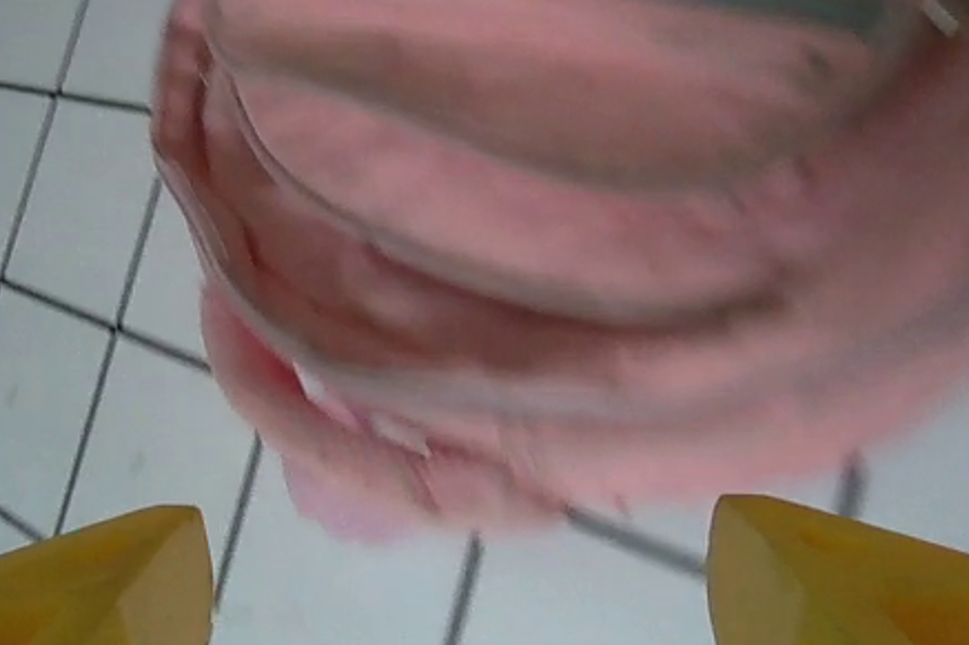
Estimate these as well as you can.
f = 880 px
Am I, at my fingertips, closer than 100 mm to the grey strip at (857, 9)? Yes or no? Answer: No
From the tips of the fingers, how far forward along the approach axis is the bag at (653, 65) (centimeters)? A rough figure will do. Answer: 12 cm
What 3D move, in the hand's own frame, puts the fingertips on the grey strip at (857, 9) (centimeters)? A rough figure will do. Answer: Right by 8 cm, then up by 3 cm, then forward by 11 cm
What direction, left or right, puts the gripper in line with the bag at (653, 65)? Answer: Right
